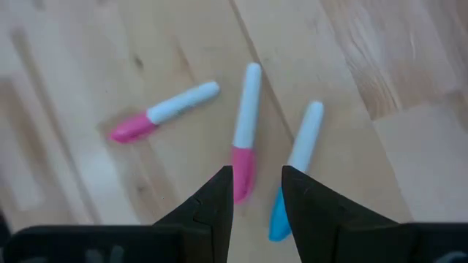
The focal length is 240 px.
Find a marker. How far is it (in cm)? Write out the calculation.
Position in the image: (137, 127)
Edge pixels: (159, 103), (168, 119)
Size in pixels = √((168 − 159)² + (119 − 103)²) = 18 px
Real size ≈ 1.2 cm
Distance = focal length × real size / size in pixels = 240 × 1.2 / 18 = 16.0 cm
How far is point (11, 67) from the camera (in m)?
0.196
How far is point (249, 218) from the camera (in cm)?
15.4
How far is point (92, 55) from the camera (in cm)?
17.3
